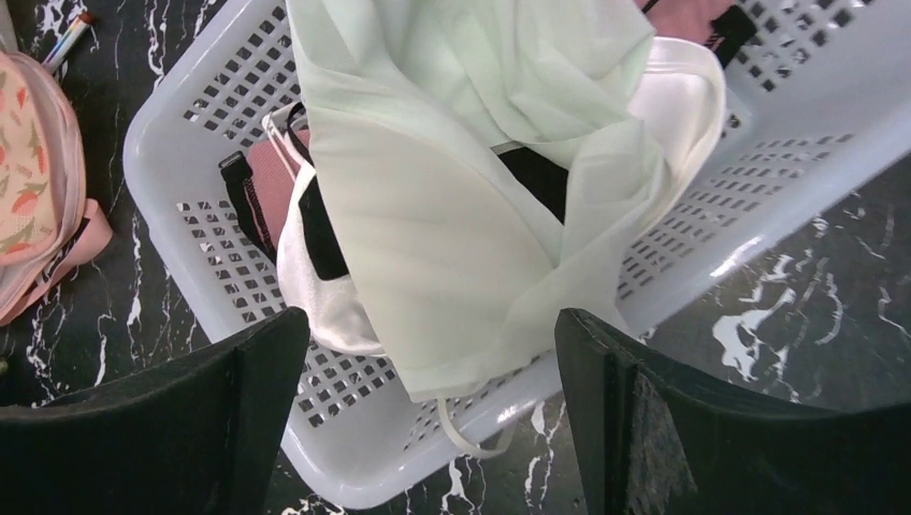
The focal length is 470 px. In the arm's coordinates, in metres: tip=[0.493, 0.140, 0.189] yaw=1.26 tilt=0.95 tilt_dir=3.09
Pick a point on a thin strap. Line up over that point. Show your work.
Thin strap: pixel (473, 450)
Going straight down, the gripper lands at: (479, 304)
Gap right in the picture: about -0.005 m
Gap up in the picture: about -0.068 m
Picture right, in the arm's axes = (cos(yaw), sin(yaw)) = (cos(1.26), sin(1.26)) = (0.306, 0.952)
Picture up, in the arm's axes = (-sin(yaw), cos(yaw)) = (-0.952, 0.306)
Move = gap right * picture right + gap up * picture up = -0.005 * (0.306, 0.952) + (-0.068) * (-0.952, 0.306) = (0.063, -0.026) m
New position = tip + move = (0.493, 0.140) + (0.063, -0.026) = (0.556, 0.114) m
Distance to move = sqrt(0.063^2 + (-0.026)^2) = 0.068 m
Lined up before moving (within 0.02 m)? 0.068 >= 0.02, so no
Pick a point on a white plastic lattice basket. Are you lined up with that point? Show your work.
White plastic lattice basket: pixel (818, 133)
Going straight down, the gripper lands at: (479, 304)
Gap right in the picture: about 0.140 m
Gap up in the picture: about 0.072 m
Picture right, in the arm's axes = (cos(yaw), sin(yaw)) = (cos(1.26), sin(1.26)) = (0.306, 0.952)
Picture up, in the arm's axes = (-sin(yaw), cos(yaw)) = (-0.952, 0.306)
Move = gap right * picture right + gap up * picture up = 0.140 * (0.306, 0.952) + 0.072 * (-0.952, 0.306) = (-0.026, 0.155) m
New position = tip + move = (0.493, 0.140) + (-0.026, 0.155) = (0.467, 0.295) m
Distance to move = sqrt((-0.026)^2 + 0.155^2) = 0.157 m
Lined up (within 0.02 m)? 0.157 >= 0.02, so no
